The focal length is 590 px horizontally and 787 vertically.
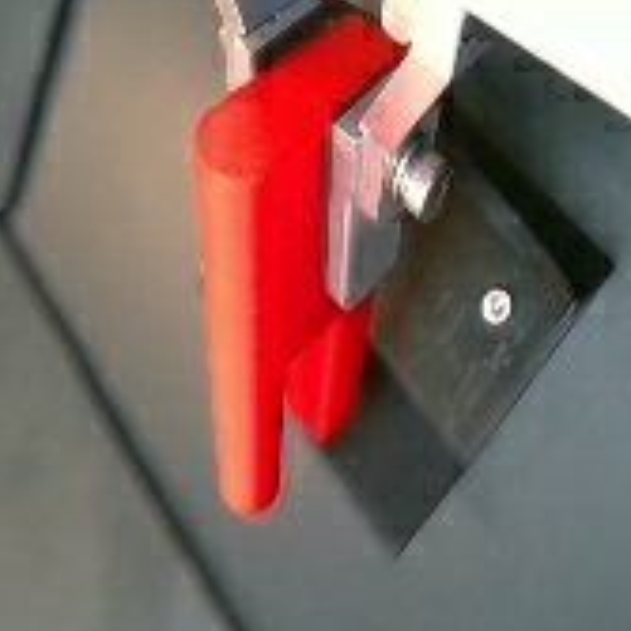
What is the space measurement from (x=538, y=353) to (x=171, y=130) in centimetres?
19.8

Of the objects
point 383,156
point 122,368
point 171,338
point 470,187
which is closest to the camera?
point 383,156

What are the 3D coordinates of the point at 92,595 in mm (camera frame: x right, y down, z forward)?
(-123, 116, 315)

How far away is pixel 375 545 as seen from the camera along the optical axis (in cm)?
26.8

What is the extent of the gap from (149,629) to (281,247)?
244mm

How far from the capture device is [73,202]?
354mm

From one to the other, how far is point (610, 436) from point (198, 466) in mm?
205

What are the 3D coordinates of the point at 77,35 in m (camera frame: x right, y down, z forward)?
(-0.137, -0.121, 0.337)

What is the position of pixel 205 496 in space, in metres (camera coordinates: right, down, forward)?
(-0.061, 0.076, 0.322)

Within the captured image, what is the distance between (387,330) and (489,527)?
73 millimetres

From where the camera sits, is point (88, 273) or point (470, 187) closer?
point (470, 187)

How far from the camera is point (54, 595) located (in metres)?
0.314

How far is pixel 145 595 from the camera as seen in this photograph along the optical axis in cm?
31.5

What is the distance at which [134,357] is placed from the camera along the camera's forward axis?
34.0 cm

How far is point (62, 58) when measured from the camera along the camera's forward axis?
1.133 ft

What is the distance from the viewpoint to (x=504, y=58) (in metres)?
0.219

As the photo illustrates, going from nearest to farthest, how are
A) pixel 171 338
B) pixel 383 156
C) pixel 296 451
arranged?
pixel 383 156, pixel 296 451, pixel 171 338

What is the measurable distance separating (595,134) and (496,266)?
1.81 inches

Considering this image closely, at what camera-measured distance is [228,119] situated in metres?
0.119

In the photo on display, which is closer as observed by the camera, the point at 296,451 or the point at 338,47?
the point at 338,47

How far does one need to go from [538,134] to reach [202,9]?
0.166 metres

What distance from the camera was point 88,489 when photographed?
0.334 meters

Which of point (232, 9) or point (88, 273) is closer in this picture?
point (232, 9)
